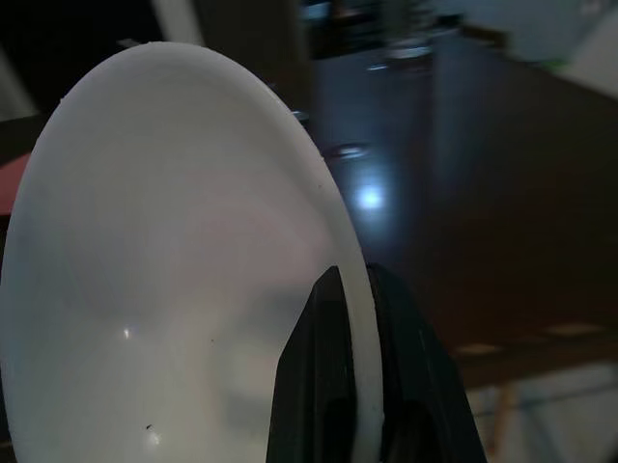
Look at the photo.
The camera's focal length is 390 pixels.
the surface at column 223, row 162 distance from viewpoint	11 centimeters.
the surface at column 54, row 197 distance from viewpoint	12 centimeters.
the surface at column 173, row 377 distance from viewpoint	14 centimeters.
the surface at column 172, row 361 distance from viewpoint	14 centimeters.
